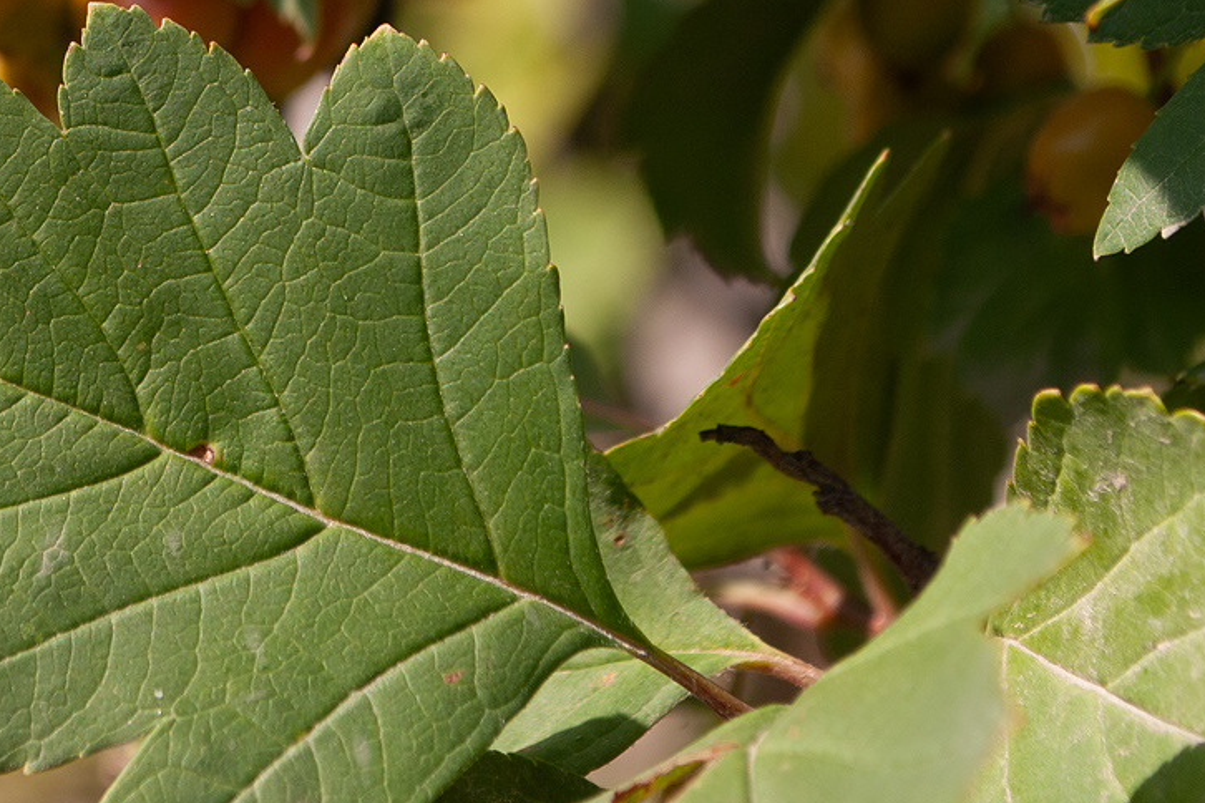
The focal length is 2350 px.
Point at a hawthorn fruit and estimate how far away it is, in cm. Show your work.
Location: (1083, 156)
Opposite edges: (1049, 224), (1121, 88)
Apparent span = √((1121 - 1049)² + (224 - 88)²) = 154 px
True span ≈ 1.2 cm
Depth = focal length · true span / apparent span = 2350 · 1.2 / 154 = 18.3 cm
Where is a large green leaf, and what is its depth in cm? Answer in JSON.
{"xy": [173, 438], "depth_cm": 14.0}
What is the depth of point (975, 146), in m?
0.207
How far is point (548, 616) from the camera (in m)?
0.144
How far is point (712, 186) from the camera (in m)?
0.227
